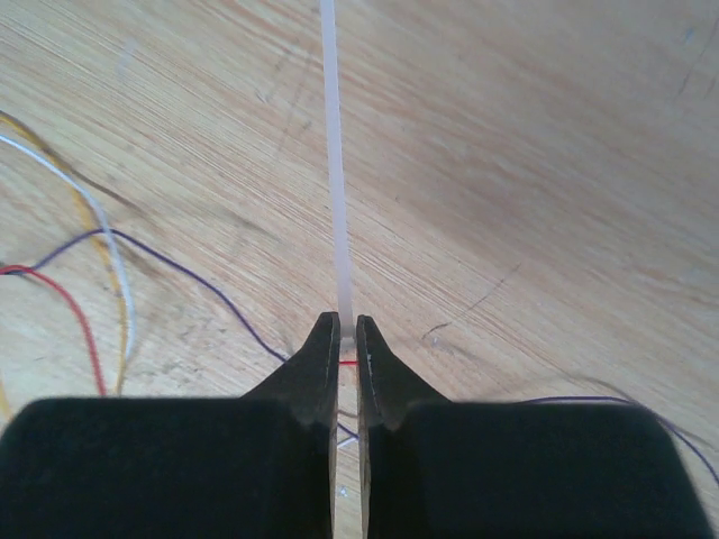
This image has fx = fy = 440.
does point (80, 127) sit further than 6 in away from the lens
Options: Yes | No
Yes
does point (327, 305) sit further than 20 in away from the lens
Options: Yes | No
No
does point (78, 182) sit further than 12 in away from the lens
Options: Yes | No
No
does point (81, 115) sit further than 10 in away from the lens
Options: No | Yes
No
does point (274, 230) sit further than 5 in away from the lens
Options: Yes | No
Yes
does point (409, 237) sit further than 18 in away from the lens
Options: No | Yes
No
